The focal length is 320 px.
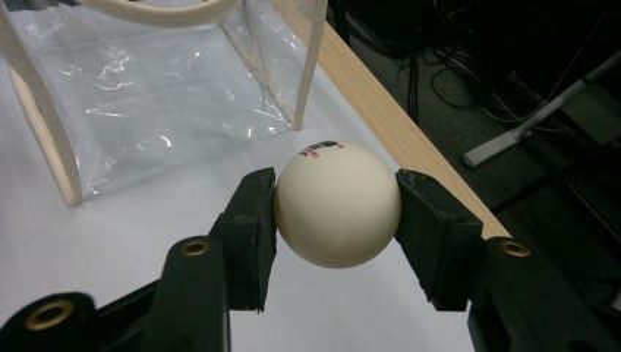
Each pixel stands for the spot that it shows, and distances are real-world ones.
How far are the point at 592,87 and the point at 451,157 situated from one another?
21.39 inches

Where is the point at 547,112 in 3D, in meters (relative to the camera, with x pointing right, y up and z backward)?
(0.992, 0.264, -1.321)

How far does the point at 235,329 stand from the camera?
26.1cm

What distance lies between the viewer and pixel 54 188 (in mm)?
282

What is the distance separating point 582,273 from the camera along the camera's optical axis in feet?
3.997

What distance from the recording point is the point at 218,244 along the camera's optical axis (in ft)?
0.224

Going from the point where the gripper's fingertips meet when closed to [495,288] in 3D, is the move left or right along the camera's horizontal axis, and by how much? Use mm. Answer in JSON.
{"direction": "right", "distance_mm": 26}

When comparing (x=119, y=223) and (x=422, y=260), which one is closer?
(x=422, y=260)

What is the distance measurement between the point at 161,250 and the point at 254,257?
0.800 feet

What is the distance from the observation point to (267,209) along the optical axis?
0.080 meters

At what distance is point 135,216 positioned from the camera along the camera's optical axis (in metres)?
0.287

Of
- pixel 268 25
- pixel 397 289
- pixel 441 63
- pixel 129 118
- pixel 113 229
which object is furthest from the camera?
pixel 441 63

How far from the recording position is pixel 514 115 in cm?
156.3

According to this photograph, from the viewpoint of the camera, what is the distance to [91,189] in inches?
11.38

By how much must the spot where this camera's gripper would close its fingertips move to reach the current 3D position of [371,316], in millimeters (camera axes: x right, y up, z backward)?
(48, -124, -182)

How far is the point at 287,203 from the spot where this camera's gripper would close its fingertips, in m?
0.033

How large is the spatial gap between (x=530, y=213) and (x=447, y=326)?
1267 mm

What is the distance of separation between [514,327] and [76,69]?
44.2 cm

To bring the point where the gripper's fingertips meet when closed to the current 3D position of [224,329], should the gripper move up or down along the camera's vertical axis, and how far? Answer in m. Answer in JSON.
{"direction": "down", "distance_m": 0.017}

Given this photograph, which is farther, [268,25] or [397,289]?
[268,25]

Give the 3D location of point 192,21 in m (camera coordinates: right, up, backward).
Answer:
(-0.056, 0.073, -0.150)

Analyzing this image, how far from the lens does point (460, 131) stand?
1.438 metres

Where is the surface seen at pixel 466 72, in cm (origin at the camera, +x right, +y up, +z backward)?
(82.7, 54.3, -167.4)

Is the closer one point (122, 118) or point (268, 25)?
point (122, 118)

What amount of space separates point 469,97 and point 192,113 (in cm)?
156.5

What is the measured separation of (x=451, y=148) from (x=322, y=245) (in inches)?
56.36

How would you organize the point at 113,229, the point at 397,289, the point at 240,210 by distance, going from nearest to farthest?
the point at 240,210 → the point at 113,229 → the point at 397,289
